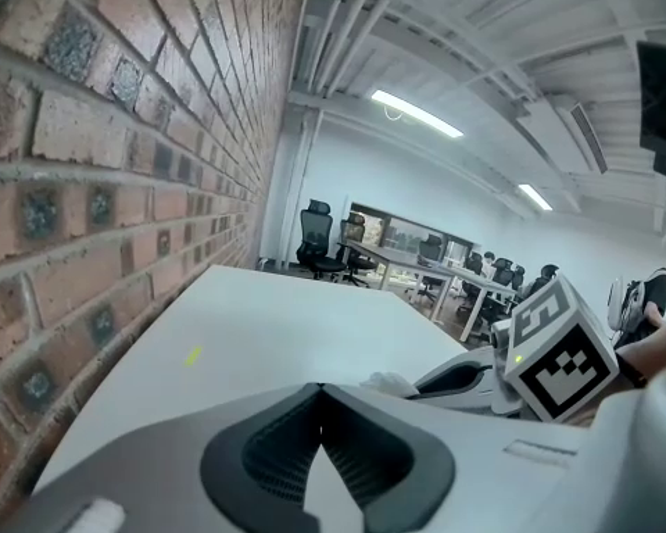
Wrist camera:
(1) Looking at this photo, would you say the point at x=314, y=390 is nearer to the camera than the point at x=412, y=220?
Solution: yes
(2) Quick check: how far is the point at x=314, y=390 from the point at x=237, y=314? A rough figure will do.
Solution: approx. 0.29 m
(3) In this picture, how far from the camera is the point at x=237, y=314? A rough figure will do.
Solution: approx. 0.34 m
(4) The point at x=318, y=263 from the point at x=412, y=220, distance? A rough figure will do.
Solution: approx. 2.32 m
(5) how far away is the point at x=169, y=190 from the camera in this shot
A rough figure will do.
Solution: approx. 0.26 m
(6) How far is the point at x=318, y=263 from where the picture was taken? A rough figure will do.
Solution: approx. 2.51 m
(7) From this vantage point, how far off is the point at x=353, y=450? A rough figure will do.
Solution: approx. 0.07 m
